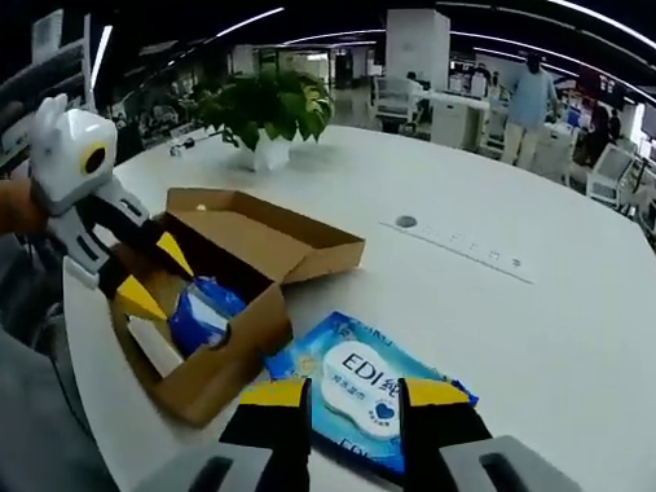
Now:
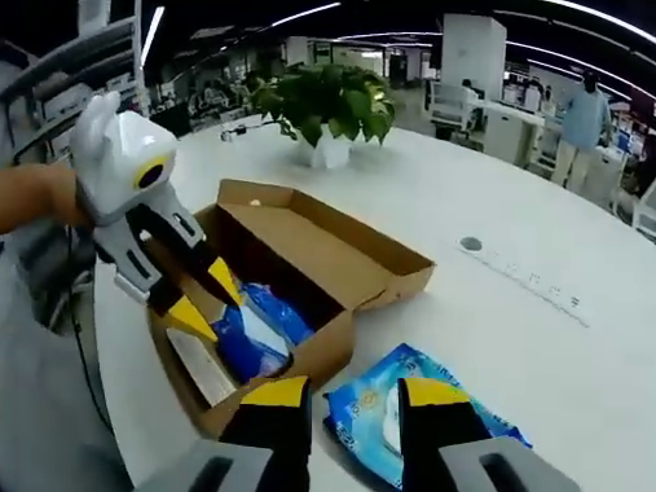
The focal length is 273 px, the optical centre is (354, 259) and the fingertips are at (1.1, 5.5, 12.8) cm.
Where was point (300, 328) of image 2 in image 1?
[242, 309]
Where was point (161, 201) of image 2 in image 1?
[108, 189]
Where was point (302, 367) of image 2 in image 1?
[240, 336]
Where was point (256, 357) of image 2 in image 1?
[204, 337]
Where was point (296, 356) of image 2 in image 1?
[233, 326]
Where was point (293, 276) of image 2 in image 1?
[231, 263]
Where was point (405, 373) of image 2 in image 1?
[340, 340]
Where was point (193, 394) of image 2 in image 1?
[149, 372]
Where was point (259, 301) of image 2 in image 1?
[206, 290]
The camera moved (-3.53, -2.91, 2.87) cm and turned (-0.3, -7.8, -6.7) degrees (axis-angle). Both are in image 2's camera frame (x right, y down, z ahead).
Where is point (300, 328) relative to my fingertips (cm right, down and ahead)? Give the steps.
Same point in image 1: (242, 309)
Lens distortion: small
Corrected for the turn = (242, 309) rotated by (0.3, 7.8, 6.7) degrees = (279, 295)
Disparity in y = 295 - 328 = -33 px
Pixels from centre = 295 - 259 = 36 px
Depth = (focal length × move down - pixels from centre × move ahead) / disparity = (273 × (-2.91) - 36 × 2.87) / (-33) = (-794.43 - 103.32) / (-33) = -897.75 / (-33) = 27.2 cm
Right of the camera ≈ -5.6 cm
Down from the camera ≈ 7.1 cm
From the fingertips = (right, down, depth) - fingertips = (-5.6, 7.1, 27.2) - (1.1, 5.5, 12.8) = (-6.7, 1.6, 14.4) cm
Would the fingertips close on that exact spot? no
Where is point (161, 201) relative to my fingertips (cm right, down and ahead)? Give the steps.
Same point in image 1: (108, 189)
Lens distortion: too large to triangulate
Estimated depth ≈ 18.1 cm
Right of the camera ≈ -16.0 cm
Down from the camera ≈ -4.8 cm
From the fingertips = (right, down, depth) - fingertips = (-16.0, -4.8, 18.1) - (1.1, 5.5, 12.8) = (-17.1, -10.3, 5.3) cm
Would the fingertips close on that exact spot? no
